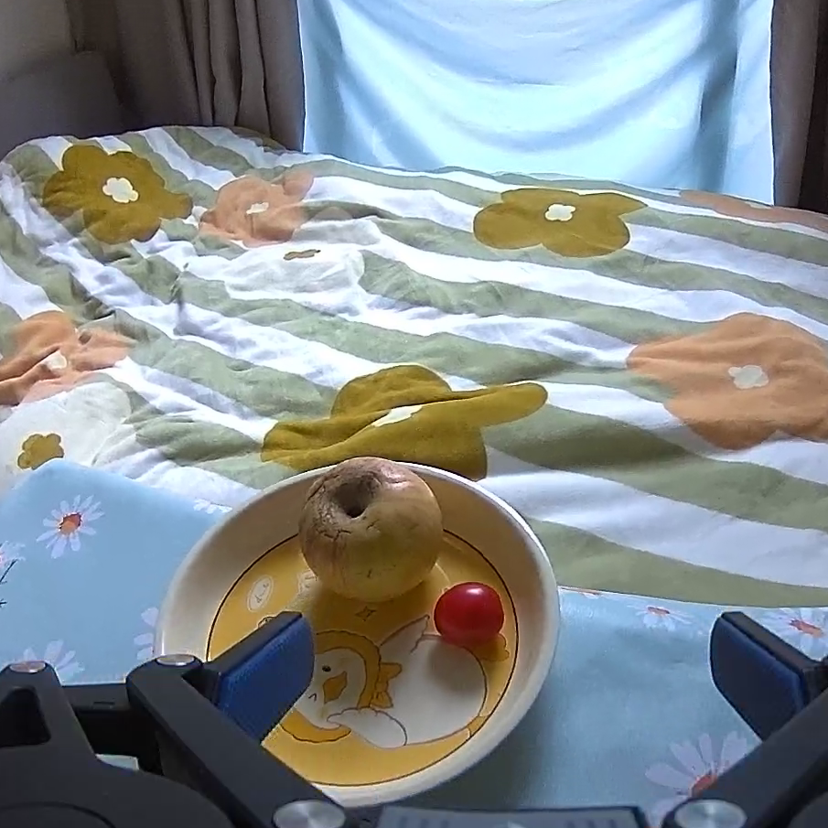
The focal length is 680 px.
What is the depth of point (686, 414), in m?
0.71
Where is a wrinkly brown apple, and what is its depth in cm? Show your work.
Pixel: (372, 518)
Endpoints: (302, 514), (440, 545)
Apparent span = sqrt((440 - 302)^2 + (545 - 514)^2) = 141 px
Real span: about 6.9 cm
Distance = focal length * real span / apparent span = 680 * 6.9 / 141 = 33.3 cm
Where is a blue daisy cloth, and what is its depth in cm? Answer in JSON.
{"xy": [63, 580], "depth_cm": 36.2}
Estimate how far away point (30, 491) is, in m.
0.42
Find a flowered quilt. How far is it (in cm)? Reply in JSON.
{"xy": [718, 398], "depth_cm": 73.7}
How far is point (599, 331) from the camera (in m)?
0.85
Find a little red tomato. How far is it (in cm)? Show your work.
Pixel: (469, 608)
Endpoints: (433, 621), (502, 607)
Apparent span = sqrt((502 - 433)^2 + (621 - 607)^2) = 70 px
Real span: about 3.4 cm
Distance = focal length * real span / apparent span = 680 * 3.4 / 70 = 33.0 cm
